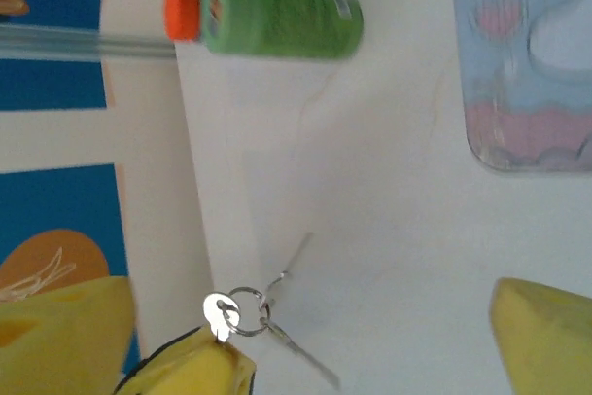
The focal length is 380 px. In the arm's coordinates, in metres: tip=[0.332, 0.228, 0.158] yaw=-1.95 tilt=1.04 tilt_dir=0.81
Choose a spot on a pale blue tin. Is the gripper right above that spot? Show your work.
Pale blue tin: pixel (544, 54)
Going straight down, the gripper lands at: (587, 213)
Gap right in the image ≈ 0.014 m (as if seen from straight overhead; perspective puts the point's pixel left of the landing spot)
Gap up in the image ≈ 0.063 m
Image right, in the arm's axes = (cos(yaw), sin(yaw)) = (cos(-1.95), sin(-1.95)) = (-0.370, -0.929)
Image up, in the arm's axes = (-sin(yaw), cos(yaw)) = (0.929, -0.370)
Move = gap right · image right + gap up · image up = 0.014 · (-0.370, -0.929) + 0.063 · (0.929, -0.370) = (0.053, -0.036) m
Goal = tip + move = (0.332, 0.228) + (0.053, -0.036) = (0.385, 0.192) m
Distance to move = √(0.053² + (-0.036)²) = 0.064 m
Lined up (within 0.02 m)? 0.064 ≥ 0.02, so no
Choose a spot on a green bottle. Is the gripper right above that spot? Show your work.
Green bottle: pixel (282, 17)
Going straight down, the gripper lands at: (587, 213)
Gap right in the image ≈ -0.155 m
Gap up in the image ≈ 0.104 m
Image right, in the arm's axes = (cos(yaw), sin(yaw)) = (cos(-1.95), sin(-1.95)) = (-0.370, -0.929)
Image up, in the arm's axes = (-sin(yaw), cos(yaw)) = (0.929, -0.370)
Move = gap right · image right + gap up · image up = -0.155 · (-0.370, -0.929) + 0.104 · (0.929, -0.370) = (0.154, 0.106) m
Goal = tip + move = (0.332, 0.228) + (0.154, 0.106) = (0.486, 0.334) m
Distance to move = √(0.154² + 0.106²) = 0.187 m
Lined up (within 0.02 m)? 0.187 ≥ 0.02, so no
